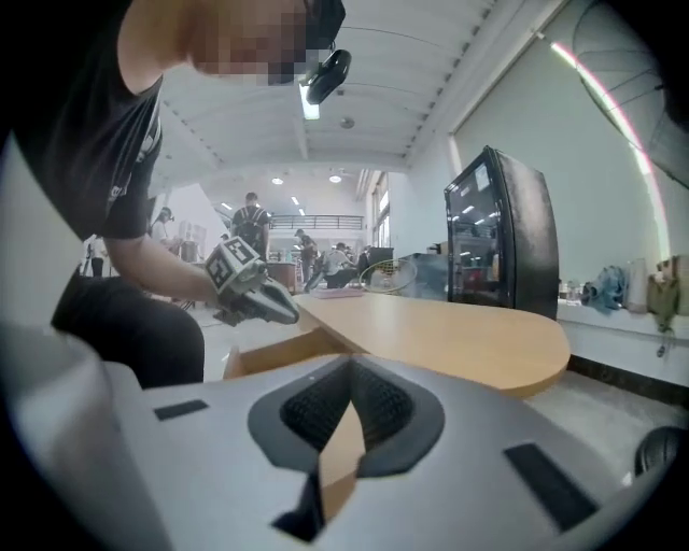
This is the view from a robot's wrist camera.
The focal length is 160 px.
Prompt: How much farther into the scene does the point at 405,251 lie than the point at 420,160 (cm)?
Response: 84 centimeters

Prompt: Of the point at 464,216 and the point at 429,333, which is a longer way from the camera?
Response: the point at 464,216

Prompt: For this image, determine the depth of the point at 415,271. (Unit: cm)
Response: 159 centimeters

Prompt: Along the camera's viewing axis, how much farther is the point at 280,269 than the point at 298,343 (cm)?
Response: 191 centimeters

